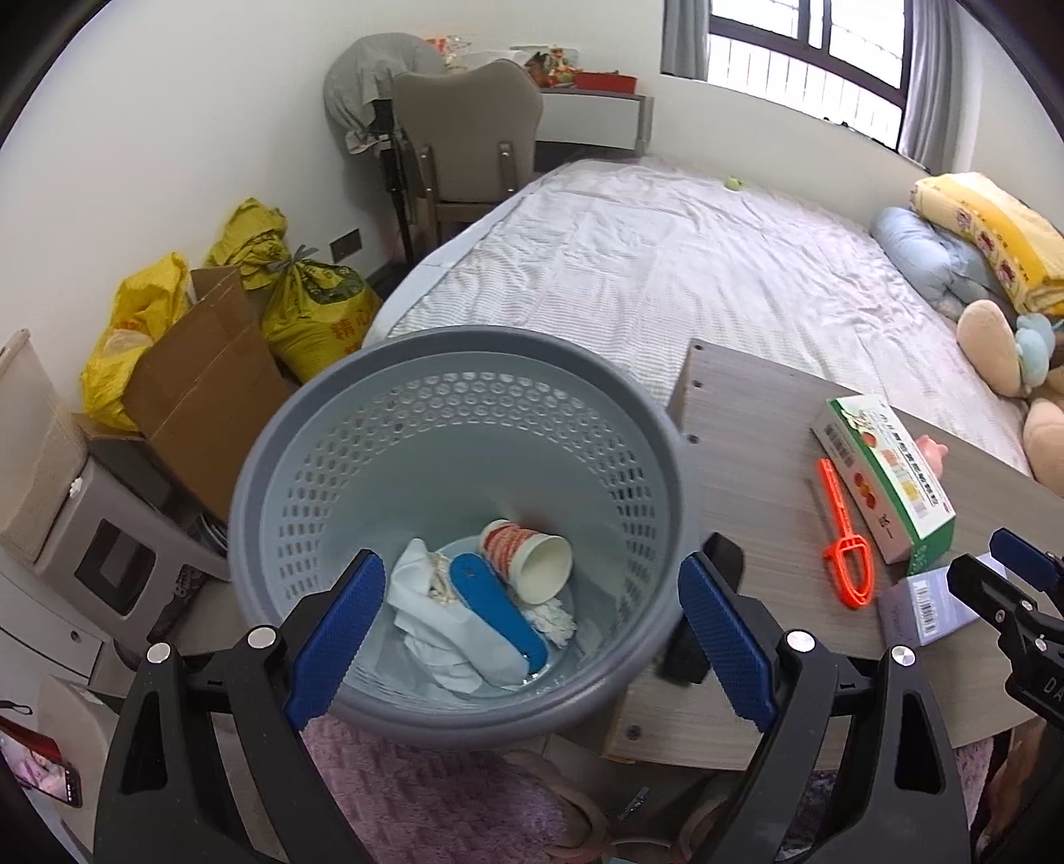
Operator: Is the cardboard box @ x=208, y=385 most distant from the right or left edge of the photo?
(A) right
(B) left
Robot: (A)
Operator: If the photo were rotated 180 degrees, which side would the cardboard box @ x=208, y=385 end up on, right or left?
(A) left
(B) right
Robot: (B)
